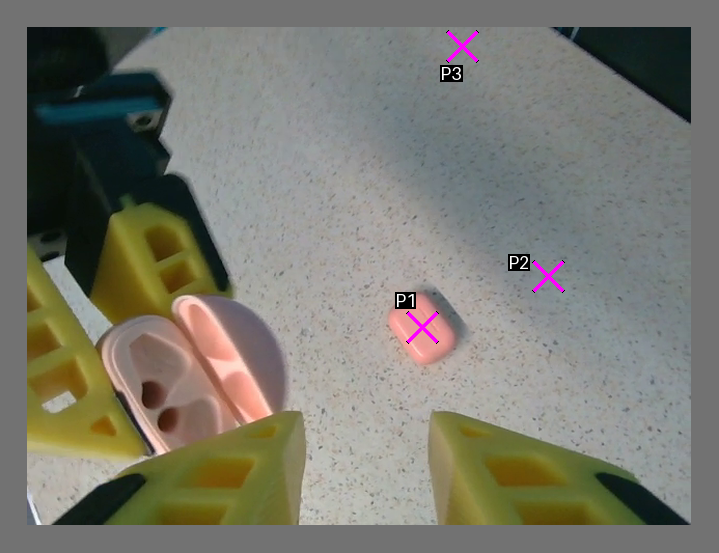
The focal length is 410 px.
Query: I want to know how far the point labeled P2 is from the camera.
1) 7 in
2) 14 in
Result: 2
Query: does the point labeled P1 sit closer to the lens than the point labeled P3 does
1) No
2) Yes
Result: 2
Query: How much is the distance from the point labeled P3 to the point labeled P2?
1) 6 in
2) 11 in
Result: 2
